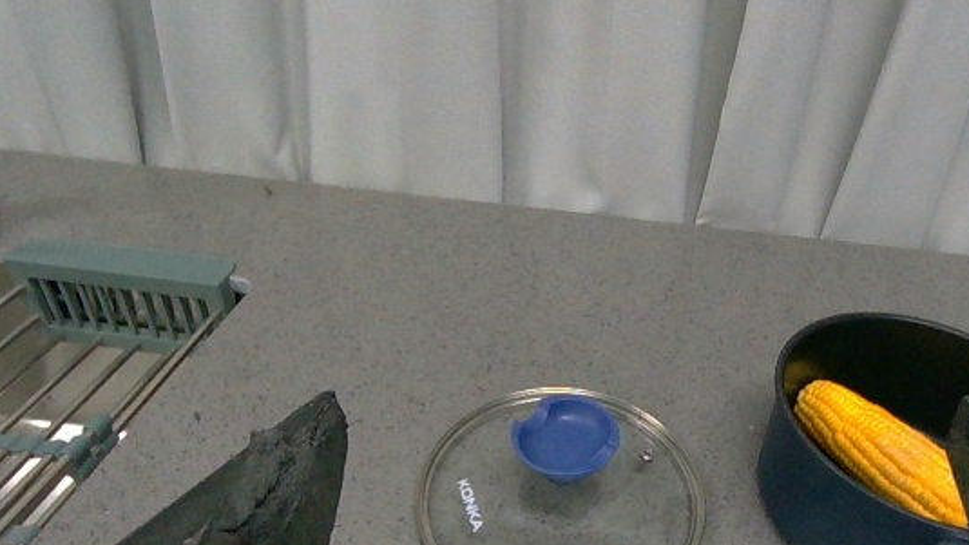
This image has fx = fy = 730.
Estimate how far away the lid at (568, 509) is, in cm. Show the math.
Real span ≈ 16.9 cm
Opposite edges: (422, 473), (700, 543)
Span in pixels = √((700 − 422)² + (543 − 473)²) = 287 px
Depth = focal length × real span / span in pixels = 730 × 16.9 / 287 = 43.0 cm
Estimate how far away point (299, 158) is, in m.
0.755
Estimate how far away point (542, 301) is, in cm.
60.4
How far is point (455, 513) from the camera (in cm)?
41.7
